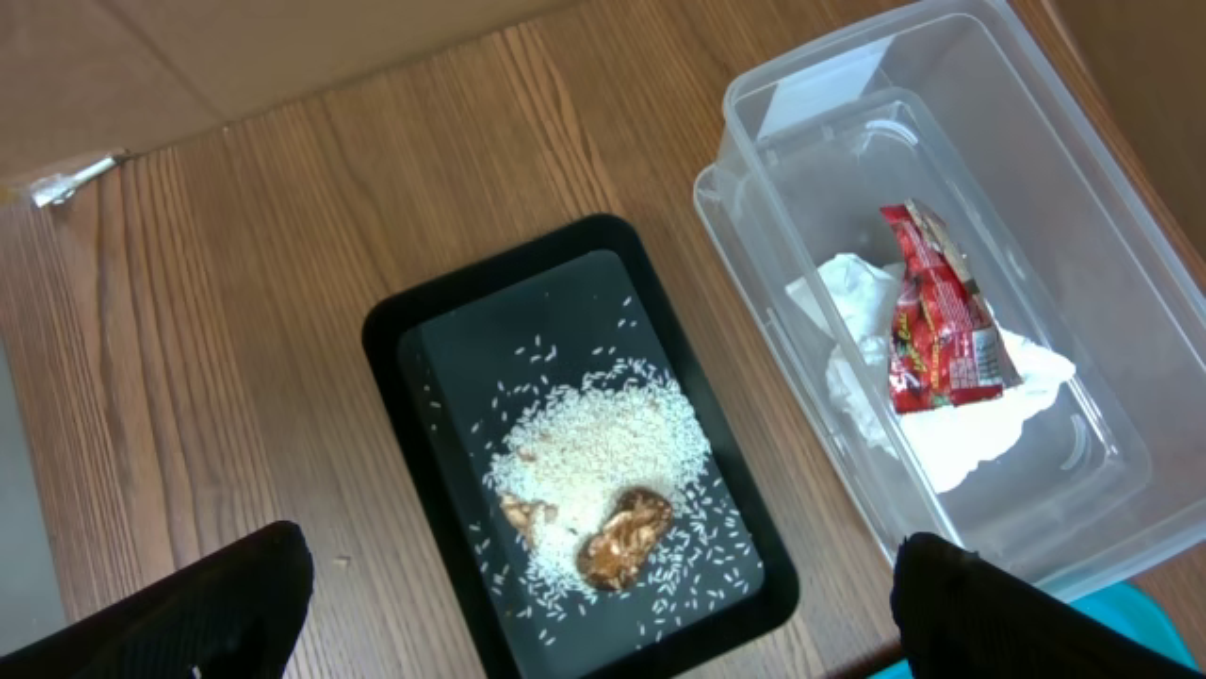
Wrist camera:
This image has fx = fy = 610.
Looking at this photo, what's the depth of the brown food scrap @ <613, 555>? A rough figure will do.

15 inches

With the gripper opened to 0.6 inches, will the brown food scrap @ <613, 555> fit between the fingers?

No

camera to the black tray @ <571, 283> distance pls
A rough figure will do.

17 inches

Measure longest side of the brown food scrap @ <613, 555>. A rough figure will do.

3 inches

